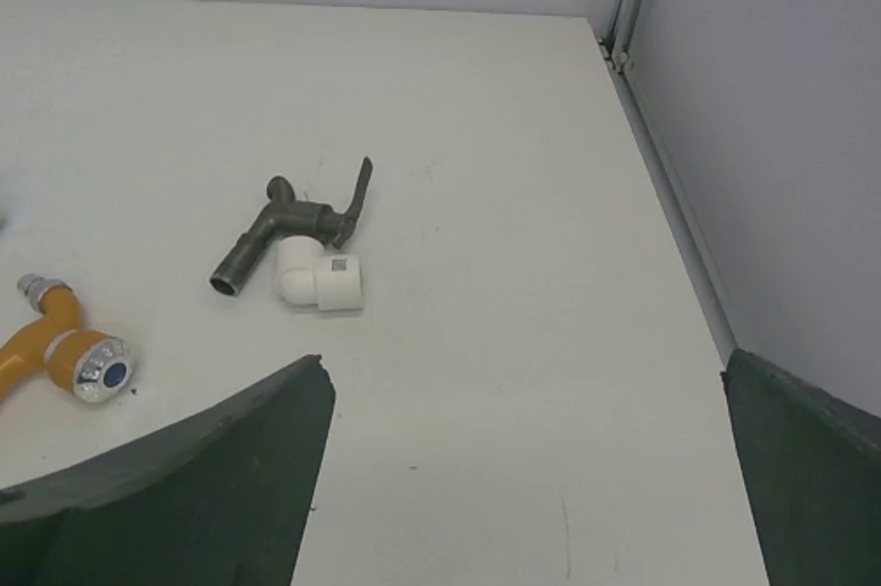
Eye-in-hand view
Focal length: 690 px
| the white fitting near (311, 276) est. width | 6 centimetres |
| distance from the white fitting near (311, 276) to the orange faucet near (88, 364) | 13 centimetres |
